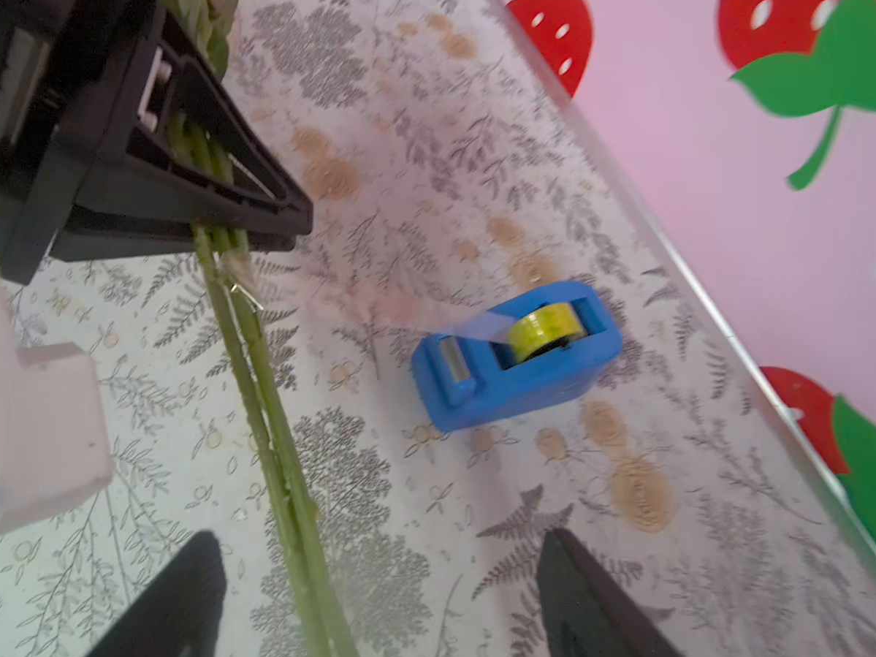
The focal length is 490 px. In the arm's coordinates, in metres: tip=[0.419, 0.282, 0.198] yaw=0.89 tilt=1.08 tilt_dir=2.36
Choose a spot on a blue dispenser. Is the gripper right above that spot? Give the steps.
Blue dispenser: at (515, 354)
Spot straight below the gripper: (316, 616)
Error right in the image ≈ 0.103 m
Error up in the image ≈ 0.121 m
Image right, in the arm's axes = (cos(yaw), sin(yaw)) = (cos(0.89), sin(0.89)) = (0.629, 0.777)
Image up, in the arm's axes = (-sin(yaw), cos(yaw)) = (-0.777, 0.629)
Move = error right * image right + error up * image up = 0.103 * (0.629, 0.777) + 0.121 * (-0.777, 0.629) = (-0.029, 0.156) m
Goal = tip + move = (0.419, 0.282) + (-0.029, 0.156) = (0.390, 0.438) m
Distance to move = sqrt((-0.029)^2 + 0.156^2) = 0.159 m
Lined up (within 0.02 m)? 0.159 >= 0.02, so no
